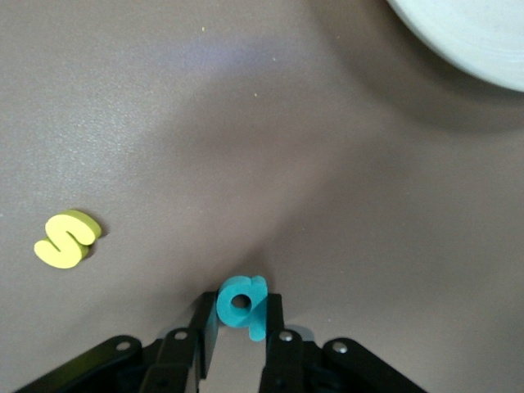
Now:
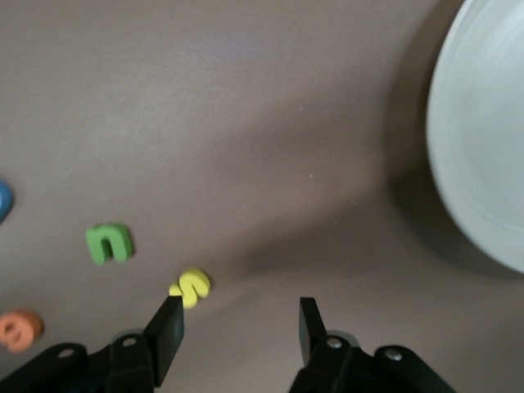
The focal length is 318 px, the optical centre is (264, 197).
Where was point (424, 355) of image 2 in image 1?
[421, 263]
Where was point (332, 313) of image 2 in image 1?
[287, 233]
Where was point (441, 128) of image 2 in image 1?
out of view
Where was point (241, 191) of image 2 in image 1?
[108, 74]
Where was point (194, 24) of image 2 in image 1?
out of view
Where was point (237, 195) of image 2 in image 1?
[103, 80]
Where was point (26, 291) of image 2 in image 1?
out of view
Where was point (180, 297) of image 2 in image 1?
on the gripper
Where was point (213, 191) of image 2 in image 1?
[65, 82]
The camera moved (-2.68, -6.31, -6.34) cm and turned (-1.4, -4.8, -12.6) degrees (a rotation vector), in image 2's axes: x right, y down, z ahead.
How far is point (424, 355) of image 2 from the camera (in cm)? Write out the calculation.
Same point in image 1: (421, 263)
Lens distortion: small
With the camera's turn undone = (421, 263) rotated by (1.4, 4.8, 12.6) degrees = (436, 295)
Disparity in y = 295 - 355 = -60 px
Pixels from centre = 295 - 197 = 98 px
Depth = (focal length * move down - pixels from centre * move ahead) / disparity = (318 * (-6.31) - 98 * (-6.34)) / (-60) = (-2006.58 - (-621.32)) / (-60) = -1385.26 / (-60) = 23.1 cm
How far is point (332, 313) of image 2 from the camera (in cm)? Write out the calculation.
Same point in image 1: (287, 233)
Lens distortion: small
With the camera's turn undone = (287, 233) rotated by (1.4, 4.8, 12.6) degrees = (306, 233)
Disparity in y = 233 - 313 = -80 px
Pixels from centre = 233 - 197 = 36 px
Depth = (focal length * move down - pixels from centre * move ahead) / disparity = (318 * (-6.31) - 36 * (-6.34)) / (-80) = (-2006.58 - (-228.24)) / (-80) = -1778.34 / (-80) = 22.2 cm
